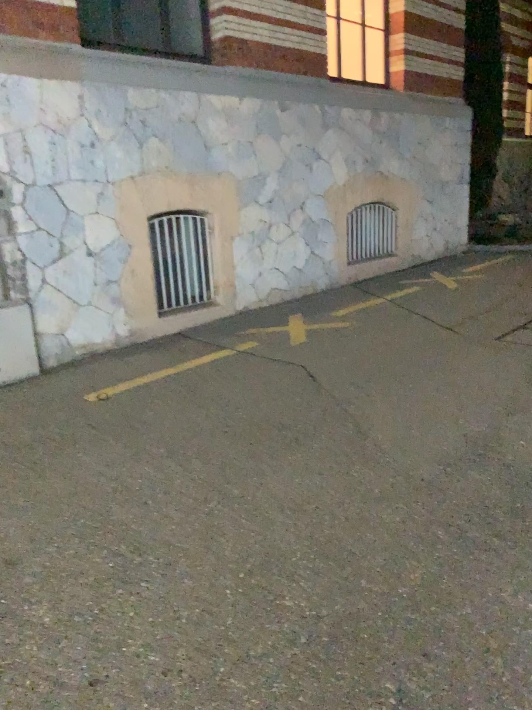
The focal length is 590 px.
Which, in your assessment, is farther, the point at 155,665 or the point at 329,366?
the point at 329,366

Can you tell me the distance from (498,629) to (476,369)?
2.71 meters

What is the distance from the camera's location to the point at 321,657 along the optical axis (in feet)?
6.43

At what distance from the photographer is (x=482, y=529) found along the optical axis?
2.57 m

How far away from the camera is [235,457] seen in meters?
3.37

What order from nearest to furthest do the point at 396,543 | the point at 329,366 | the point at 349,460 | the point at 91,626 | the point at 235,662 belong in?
the point at 235,662
the point at 91,626
the point at 396,543
the point at 349,460
the point at 329,366

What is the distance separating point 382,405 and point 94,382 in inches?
95.8

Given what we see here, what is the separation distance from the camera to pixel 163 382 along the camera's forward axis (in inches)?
186

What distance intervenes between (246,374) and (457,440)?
1878mm

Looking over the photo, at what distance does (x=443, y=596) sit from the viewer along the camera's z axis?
2.19 metres

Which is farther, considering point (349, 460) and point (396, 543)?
point (349, 460)

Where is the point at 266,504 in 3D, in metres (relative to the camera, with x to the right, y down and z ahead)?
(0.01, 0.77, 2.88)

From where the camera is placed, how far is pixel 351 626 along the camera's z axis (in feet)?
6.79

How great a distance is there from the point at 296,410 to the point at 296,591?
1.80 metres

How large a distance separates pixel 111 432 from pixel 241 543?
1580 mm

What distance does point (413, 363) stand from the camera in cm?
469

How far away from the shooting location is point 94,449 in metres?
3.61

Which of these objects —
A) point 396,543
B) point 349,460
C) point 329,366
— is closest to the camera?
point 396,543

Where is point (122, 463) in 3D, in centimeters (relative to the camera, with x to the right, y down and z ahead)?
(-83, 67, 340)

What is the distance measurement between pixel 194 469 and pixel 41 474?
875 mm

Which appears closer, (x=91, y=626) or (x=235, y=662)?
(x=235, y=662)

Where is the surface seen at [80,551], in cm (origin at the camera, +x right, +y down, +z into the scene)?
(-82, 90, 260)

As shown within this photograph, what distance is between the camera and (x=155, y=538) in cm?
267
